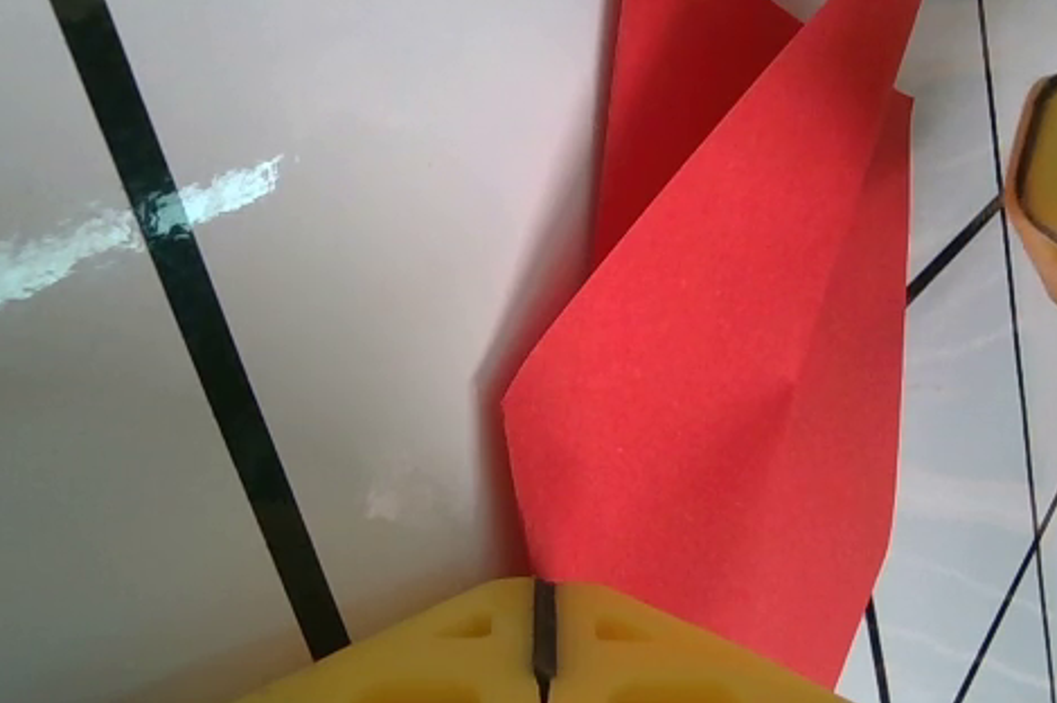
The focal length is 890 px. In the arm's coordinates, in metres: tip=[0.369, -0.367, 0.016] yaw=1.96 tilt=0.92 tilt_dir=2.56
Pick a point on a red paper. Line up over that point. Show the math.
Red paper: pixel (704, 408)
Going straight down, the gripper lands at: (502, 613)
Gap right in the picture ~ 0.032 m
Gap up in the picture ~ 0.020 m
Picture right, in the arm's axes = (cos(yaw), sin(yaw)) = (cos(1.96), sin(1.96)) = (-0.379, 0.925)
Picture up, in the arm's axes = (-sin(yaw), cos(yaw)) = (-0.925, -0.379)
Move = gap right * picture right + gap up * picture up = 0.032 * (-0.379, 0.925) + 0.020 * (-0.925, -0.379) = (-0.031, 0.022) m
Goal = tip + move = (0.369, -0.367) + (-0.031, 0.022) = (0.338, -0.345) m
Distance to move = sqrt((-0.031)**2 + 0.022**2) = 0.038 m
Lined up to begin with (within 0.02 m)? 0.038 >= 0.02, so no
